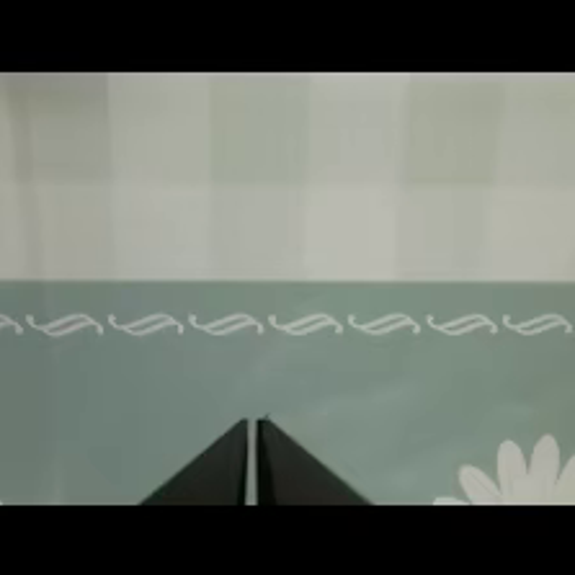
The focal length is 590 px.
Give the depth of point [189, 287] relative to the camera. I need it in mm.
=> About 268 mm
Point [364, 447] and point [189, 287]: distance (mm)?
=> About 120 mm
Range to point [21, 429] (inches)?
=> About 10.7 in
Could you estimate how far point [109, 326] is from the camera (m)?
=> About 0.267 m
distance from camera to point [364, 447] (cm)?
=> About 29.6 cm
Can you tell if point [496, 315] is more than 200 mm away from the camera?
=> Yep
